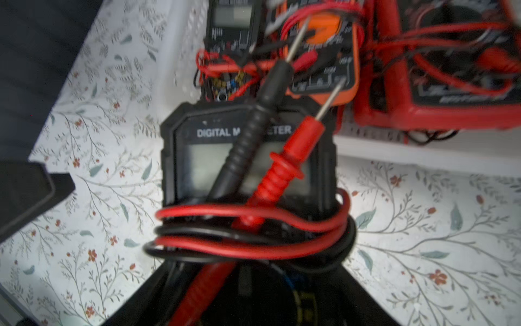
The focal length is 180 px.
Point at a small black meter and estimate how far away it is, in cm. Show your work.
Location: (236, 17)
Edge pixels: (206, 26), (263, 26)
Apparent span = 263 - 206 = 57 px
Physical span ~ 6.6 cm
Distance from the camera = focal length * physical span / apparent span = 180 * 6.6 / 57 = 20.8 cm
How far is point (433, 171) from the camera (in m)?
0.228
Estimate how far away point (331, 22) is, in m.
0.177
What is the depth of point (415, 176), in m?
0.231
